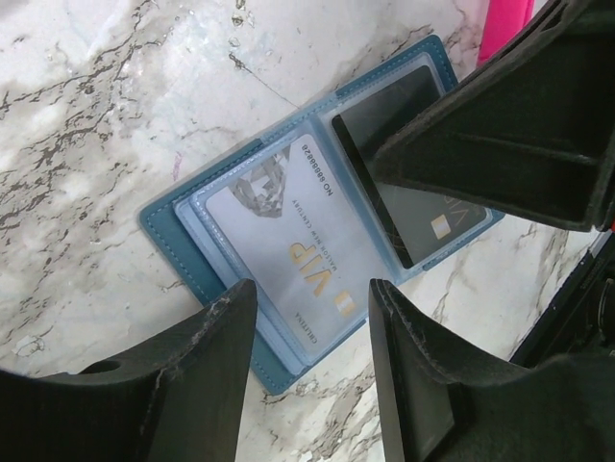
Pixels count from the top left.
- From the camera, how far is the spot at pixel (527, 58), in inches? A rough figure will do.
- Roughly 5 in from the viewpoint.
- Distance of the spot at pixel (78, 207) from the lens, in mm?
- I'd estimate 154 mm.
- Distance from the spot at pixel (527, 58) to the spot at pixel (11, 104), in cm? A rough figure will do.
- I'd say 17 cm.
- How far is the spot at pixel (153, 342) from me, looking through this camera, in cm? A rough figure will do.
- About 9 cm.
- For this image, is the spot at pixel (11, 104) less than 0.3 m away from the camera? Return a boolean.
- True
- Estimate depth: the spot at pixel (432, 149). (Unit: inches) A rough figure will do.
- It's 6 in away.
